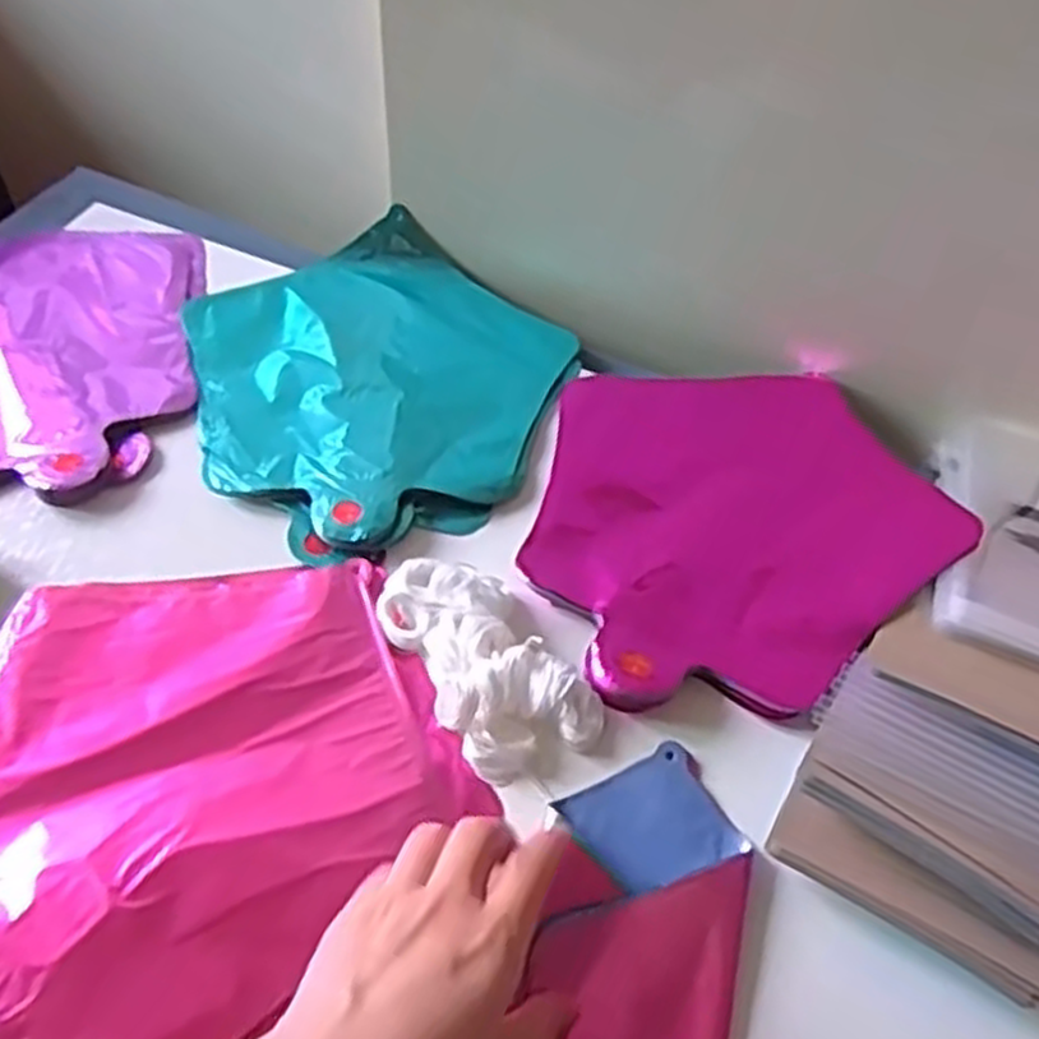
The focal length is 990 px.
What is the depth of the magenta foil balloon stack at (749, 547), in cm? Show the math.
Edge pixels: (520, 547), (975, 547)
Actual size ≈ 24.6 cm
Apparent size = 975 - 520 = 455 px
Distance = focal length × actual size / apparent size = 990 × 24.6 / 455 = 53.5 cm
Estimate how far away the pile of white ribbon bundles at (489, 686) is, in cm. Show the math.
Edge pixels: (433, 559), (578, 752)
Actual size ≈ 11.4 cm
Apparent size = √((578 - 433)² + (752 - 559)²) = 241 px
Distance = focal length × actual size / apparent size = 990 × 11.4 / 241 = 46.8 cm
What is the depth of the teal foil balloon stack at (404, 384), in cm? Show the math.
Edge pixels: (190, 359), (578, 359)
Actual size ≈ 23.3 cm
Apparent size = 578 - 190 = 388 px
Distance = focal length × actual size / apparent size = 990 × 23.3 / 388 = 59.5 cm
